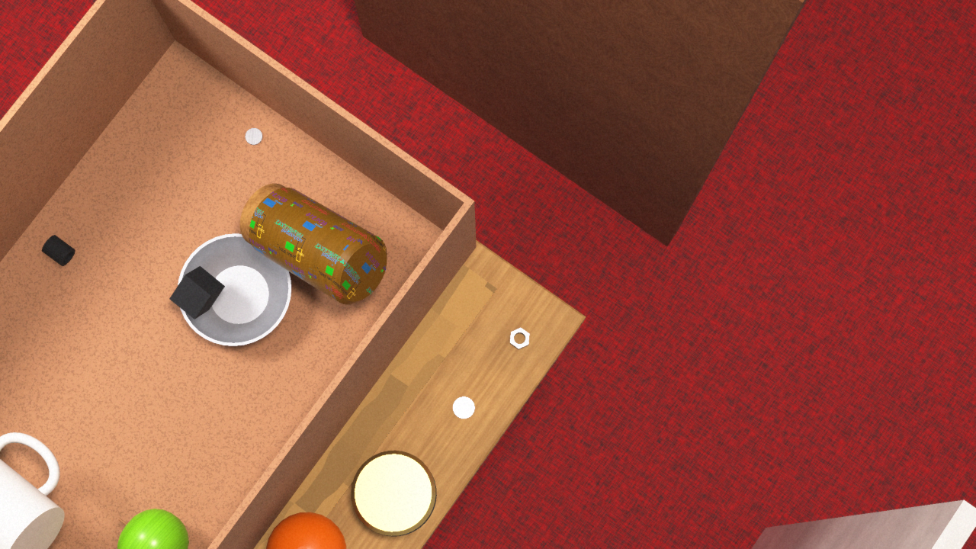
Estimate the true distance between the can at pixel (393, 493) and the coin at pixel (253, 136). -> ~0.41m
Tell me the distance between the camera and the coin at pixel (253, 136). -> ~1.74m
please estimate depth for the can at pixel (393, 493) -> ~1.64m
